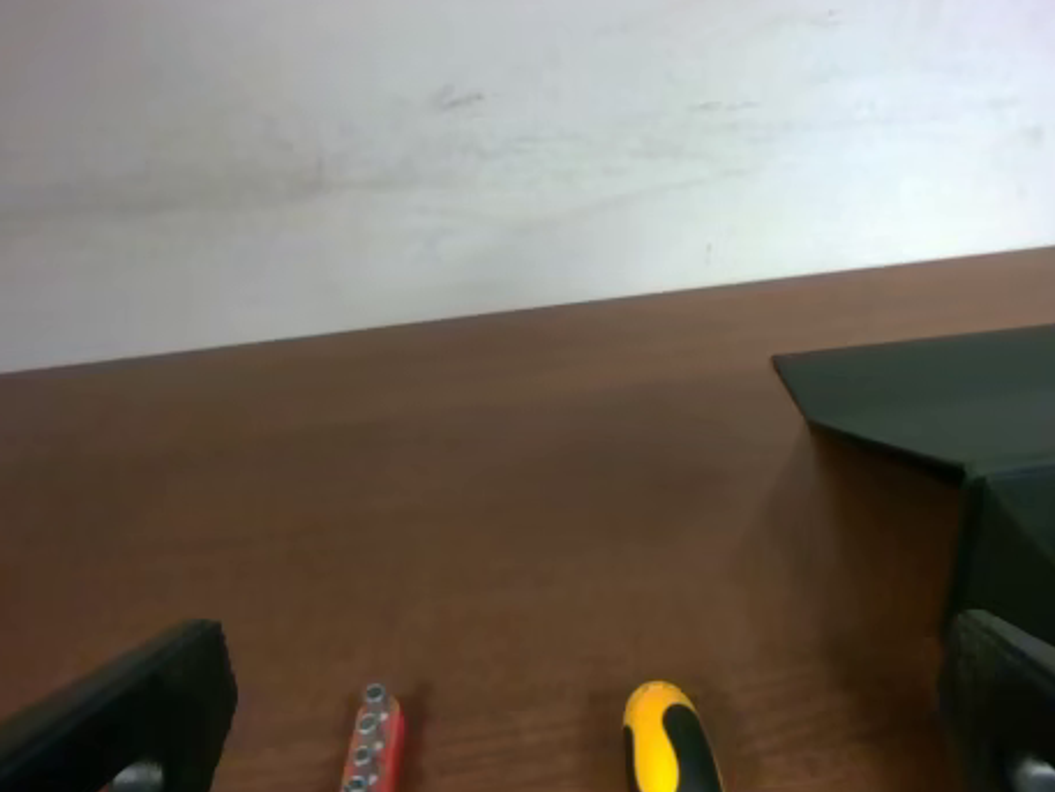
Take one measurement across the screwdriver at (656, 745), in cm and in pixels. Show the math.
Actual span ≈ 2.6 cm
Endpoints: (628, 748), (706, 740)
Apparent span = √((706 − 628)² + (748 − 740)²) = 78 px
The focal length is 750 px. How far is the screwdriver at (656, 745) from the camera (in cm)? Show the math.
Distance from the camera = focal length × actual span / apparent span = 750 × 2.6 / 78 = 25.0 cm
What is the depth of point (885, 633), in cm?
30.9
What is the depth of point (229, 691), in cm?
9.6
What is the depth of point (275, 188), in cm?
57.6
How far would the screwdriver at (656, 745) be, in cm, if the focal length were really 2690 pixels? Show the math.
Distance from the camera = focal length × actual span / apparent span = 2690 × 2.6 / 78 = 89.7 cm
